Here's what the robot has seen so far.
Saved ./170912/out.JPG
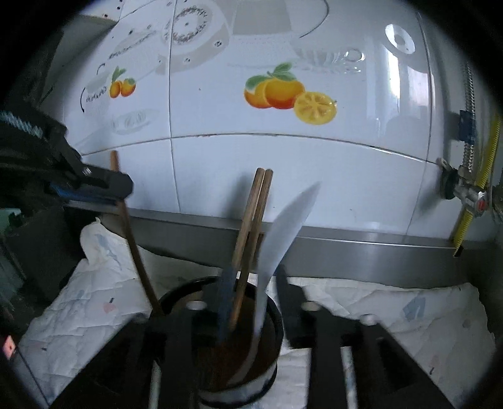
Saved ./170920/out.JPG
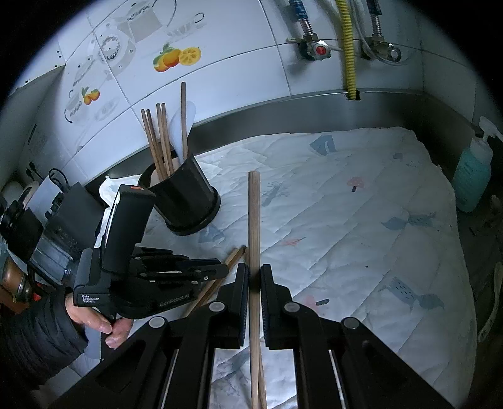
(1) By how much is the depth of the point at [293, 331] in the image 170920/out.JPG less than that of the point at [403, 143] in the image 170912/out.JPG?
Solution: 0.100 meters
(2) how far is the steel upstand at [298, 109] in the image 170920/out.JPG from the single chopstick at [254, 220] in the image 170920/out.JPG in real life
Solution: approx. 0.279 meters
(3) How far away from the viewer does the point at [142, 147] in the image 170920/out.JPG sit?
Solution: approx. 0.402 meters
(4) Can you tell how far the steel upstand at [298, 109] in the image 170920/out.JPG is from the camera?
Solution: approx. 0.312 meters
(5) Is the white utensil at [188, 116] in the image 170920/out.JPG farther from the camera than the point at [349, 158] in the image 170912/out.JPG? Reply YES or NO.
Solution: YES
